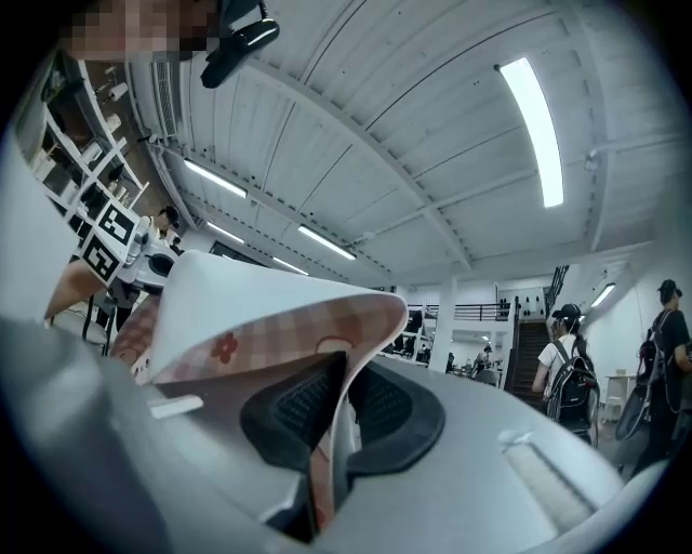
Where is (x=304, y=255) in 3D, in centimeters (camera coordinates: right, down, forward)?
(-137.6, -49.6, 469.2)

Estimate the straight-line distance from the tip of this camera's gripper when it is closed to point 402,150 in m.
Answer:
1.805

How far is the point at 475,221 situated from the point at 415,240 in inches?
38.75

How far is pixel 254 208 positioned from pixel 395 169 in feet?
9.629

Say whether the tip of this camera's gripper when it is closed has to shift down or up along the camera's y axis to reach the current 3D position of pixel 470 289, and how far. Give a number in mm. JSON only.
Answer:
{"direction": "down", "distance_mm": 773}

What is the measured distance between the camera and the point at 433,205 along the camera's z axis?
160.2cm

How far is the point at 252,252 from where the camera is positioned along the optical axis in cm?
510.6

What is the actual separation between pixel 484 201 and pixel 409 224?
1.058 metres

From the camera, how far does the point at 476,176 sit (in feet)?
4.101

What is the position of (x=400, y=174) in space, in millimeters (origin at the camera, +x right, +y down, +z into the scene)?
(495, -973, 1434)

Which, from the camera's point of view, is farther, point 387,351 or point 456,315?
point 456,315

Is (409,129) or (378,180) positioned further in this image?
(378,180)

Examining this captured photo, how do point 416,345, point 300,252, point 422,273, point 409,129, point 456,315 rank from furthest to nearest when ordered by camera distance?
1. point 456,315
2. point 300,252
3. point 422,273
4. point 416,345
5. point 409,129

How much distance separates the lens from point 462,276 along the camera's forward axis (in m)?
2.637

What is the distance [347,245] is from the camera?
3.339 metres

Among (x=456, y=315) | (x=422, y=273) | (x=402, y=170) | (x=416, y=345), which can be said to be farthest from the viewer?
(x=456, y=315)

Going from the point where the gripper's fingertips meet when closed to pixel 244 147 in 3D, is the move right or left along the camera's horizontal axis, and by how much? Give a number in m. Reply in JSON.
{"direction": "left", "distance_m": 1.417}

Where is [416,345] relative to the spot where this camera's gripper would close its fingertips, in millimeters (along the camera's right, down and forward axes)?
(985, 1030, 2079)

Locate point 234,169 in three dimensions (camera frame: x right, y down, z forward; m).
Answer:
(-1.896, -1.679, 2.036)

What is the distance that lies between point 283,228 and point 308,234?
125.2 cm

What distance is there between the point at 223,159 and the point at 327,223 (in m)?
2.072

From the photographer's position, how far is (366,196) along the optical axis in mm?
2028

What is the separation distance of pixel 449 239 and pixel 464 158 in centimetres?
108.6

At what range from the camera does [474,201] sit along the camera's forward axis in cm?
151.6

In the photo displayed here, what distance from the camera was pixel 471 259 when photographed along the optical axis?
244.3 centimetres

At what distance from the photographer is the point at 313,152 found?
1.590 m
